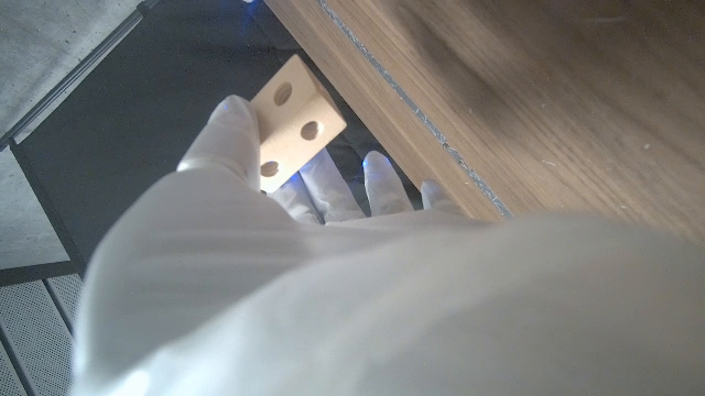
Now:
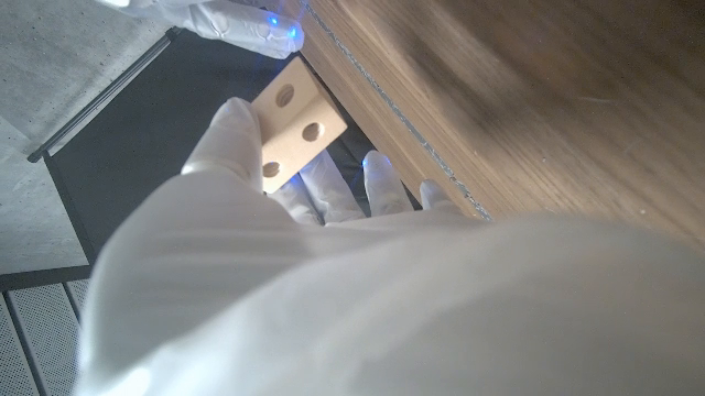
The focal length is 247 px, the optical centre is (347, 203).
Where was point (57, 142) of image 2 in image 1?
[24, 129]
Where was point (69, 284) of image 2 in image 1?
[50, 281]
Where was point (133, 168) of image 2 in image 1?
[111, 155]
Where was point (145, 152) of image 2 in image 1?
[123, 137]
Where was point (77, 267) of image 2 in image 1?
[57, 263]
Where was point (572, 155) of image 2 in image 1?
[575, 96]
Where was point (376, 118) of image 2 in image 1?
[365, 90]
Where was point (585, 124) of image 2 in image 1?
[592, 56]
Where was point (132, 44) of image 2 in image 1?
[100, 20]
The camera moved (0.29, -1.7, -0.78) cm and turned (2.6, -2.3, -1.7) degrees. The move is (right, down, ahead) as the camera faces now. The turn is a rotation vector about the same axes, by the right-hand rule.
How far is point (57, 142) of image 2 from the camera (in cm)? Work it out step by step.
In image 1: (24, 129)
Lens distortion: small
Without the rotation = (24, 129) rotated by (-2.6, 2.3, 1.7) degrees = (55, 136)
Shift in y = 136 − 142 = -6 px, too small to triangulate
Depth ≈ 80.6 cm
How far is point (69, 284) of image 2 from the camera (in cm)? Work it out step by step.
In image 1: (50, 281)
Lens distortion: small
Without the rotation = (50, 281) rotated by (-2.6, 2.3, 1.7) degrees = (67, 281)
Shift in y = 281 − 284 = -3 px, too small to triangulate
Depth ≈ 128.2 cm
